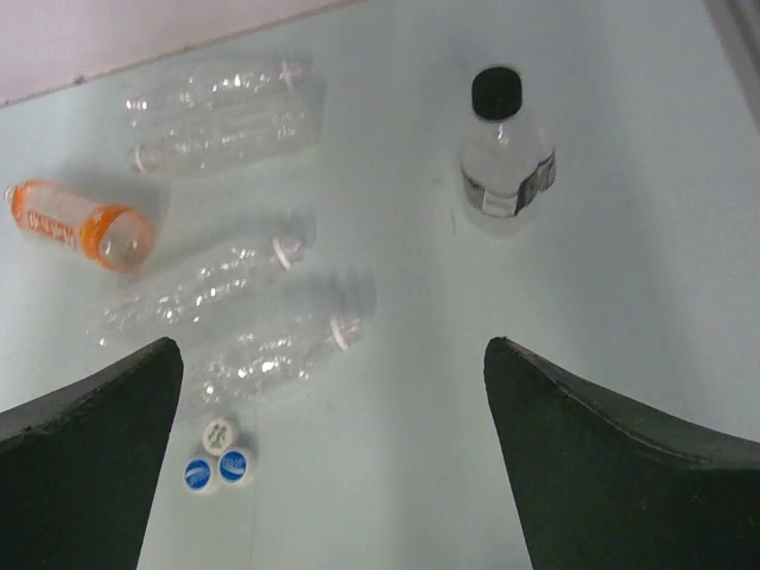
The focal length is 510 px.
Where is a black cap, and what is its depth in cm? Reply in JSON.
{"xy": [498, 80], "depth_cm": 30.4}
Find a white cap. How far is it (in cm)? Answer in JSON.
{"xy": [222, 430], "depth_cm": 43.5}
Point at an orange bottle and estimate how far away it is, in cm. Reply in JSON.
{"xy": [103, 230], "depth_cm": 49.8}
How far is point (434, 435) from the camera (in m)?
0.391
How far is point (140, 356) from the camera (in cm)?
12.5
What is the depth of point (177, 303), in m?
0.512
